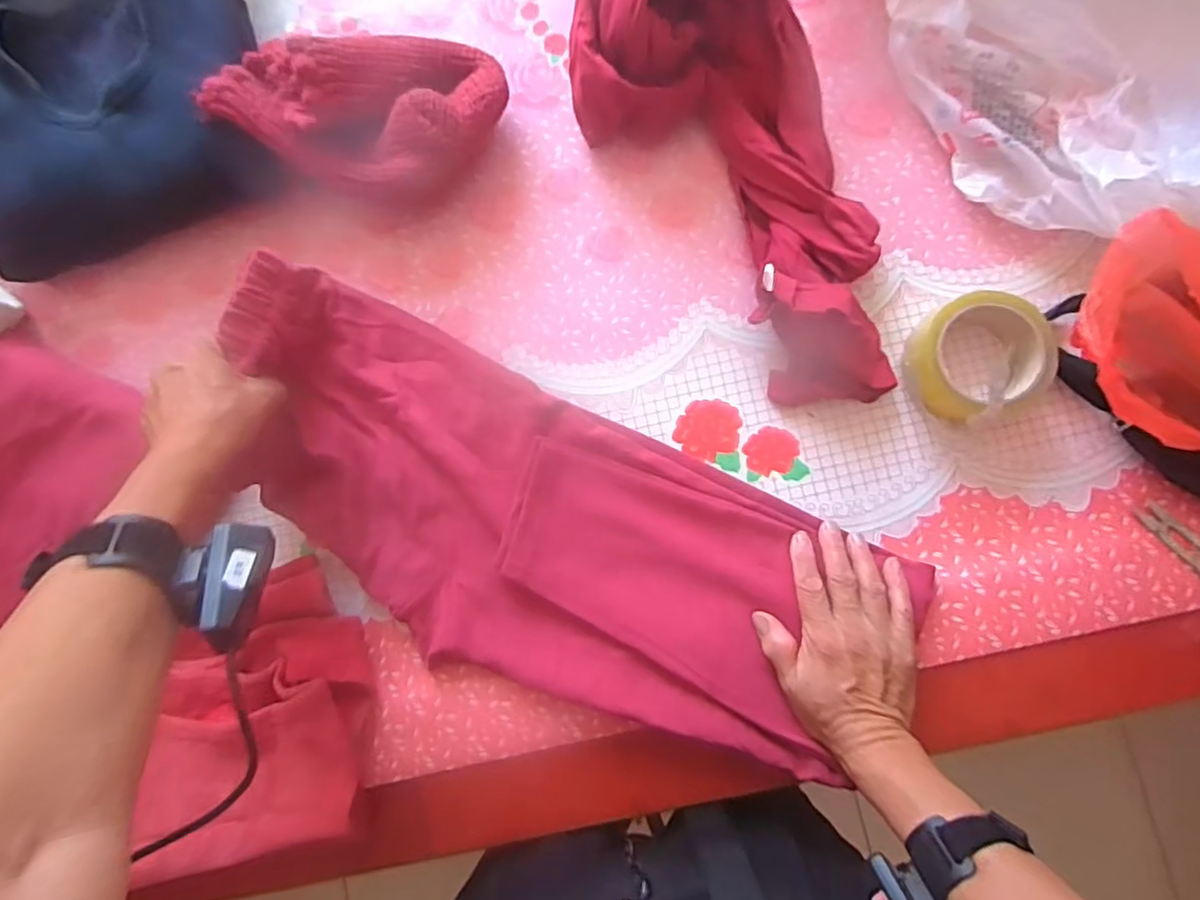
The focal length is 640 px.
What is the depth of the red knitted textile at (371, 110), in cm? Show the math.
Edges: (194, 98), (499, 120)
True span ≈ 26.2 cm
Span in pixels = √((499 − 194)² + (120 − 98)²) = 306 px
Depth = focal length × true span ÷ span in pixels = 640 × 26.2 ÷ 306 = 54.8 cm
